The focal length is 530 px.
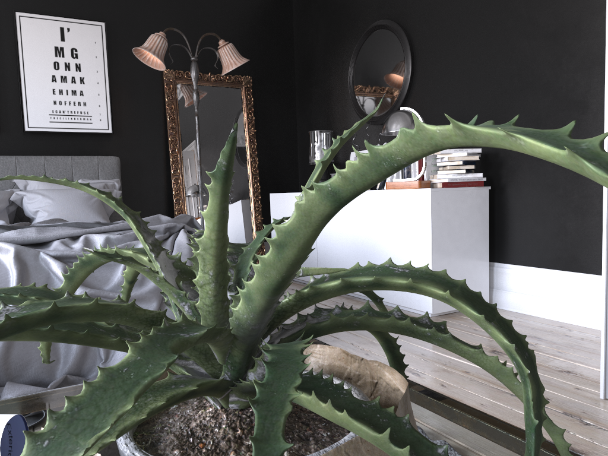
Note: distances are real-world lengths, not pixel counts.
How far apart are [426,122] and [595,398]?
108 inches

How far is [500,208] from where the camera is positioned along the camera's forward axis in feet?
12.4

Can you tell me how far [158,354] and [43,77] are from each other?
212 inches

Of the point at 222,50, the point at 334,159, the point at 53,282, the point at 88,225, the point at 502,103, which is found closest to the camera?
the point at 53,282

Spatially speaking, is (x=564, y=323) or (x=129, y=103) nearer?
(x=564, y=323)

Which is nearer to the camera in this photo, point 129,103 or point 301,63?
point 129,103

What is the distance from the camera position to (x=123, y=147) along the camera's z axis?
5.28 metres

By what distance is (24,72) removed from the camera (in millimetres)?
4768

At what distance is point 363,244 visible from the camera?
13.6 ft

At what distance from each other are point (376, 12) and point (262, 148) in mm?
1961

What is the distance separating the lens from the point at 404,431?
25cm

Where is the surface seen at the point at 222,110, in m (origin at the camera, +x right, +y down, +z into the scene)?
(-0.88, -1.39, 5.72)

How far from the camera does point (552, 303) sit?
344cm

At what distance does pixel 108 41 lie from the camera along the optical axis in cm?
515

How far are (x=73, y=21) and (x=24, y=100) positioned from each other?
0.88m

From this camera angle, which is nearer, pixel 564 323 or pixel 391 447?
pixel 391 447

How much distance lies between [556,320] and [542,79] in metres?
1.57

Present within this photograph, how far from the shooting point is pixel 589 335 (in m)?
3.06

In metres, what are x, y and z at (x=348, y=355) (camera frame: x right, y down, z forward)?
(0.04, 0.10, 0.44)

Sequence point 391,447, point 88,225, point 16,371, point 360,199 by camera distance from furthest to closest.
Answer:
point 360,199
point 88,225
point 16,371
point 391,447

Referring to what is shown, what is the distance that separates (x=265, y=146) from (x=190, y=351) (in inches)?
231

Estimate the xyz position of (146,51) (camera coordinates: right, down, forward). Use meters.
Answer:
(-1.43, -1.70, 4.78)

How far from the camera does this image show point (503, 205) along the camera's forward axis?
375cm
